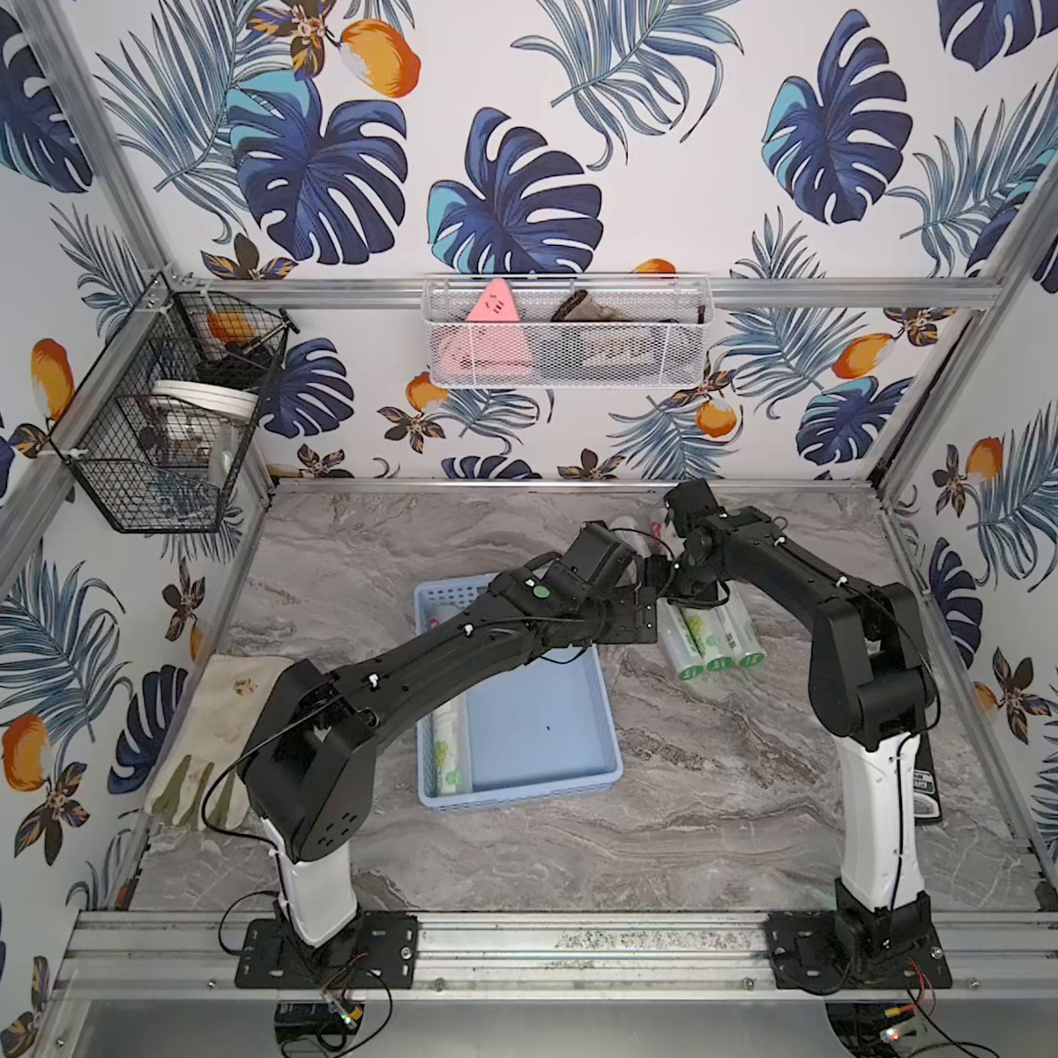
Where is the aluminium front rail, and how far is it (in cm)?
(466, 953), 77.1 cm
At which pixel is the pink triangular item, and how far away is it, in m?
(487, 347), 0.887 m
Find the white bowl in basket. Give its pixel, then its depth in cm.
(204, 403), 79.6 cm
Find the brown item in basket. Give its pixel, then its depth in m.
(579, 308), 0.923 m
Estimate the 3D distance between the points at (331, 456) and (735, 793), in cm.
91.6
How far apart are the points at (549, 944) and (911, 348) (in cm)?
102.4
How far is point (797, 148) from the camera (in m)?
0.827
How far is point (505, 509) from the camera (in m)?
1.205
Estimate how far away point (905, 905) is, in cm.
65.3
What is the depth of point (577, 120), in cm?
80.2
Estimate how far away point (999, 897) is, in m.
0.801
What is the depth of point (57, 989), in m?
0.740
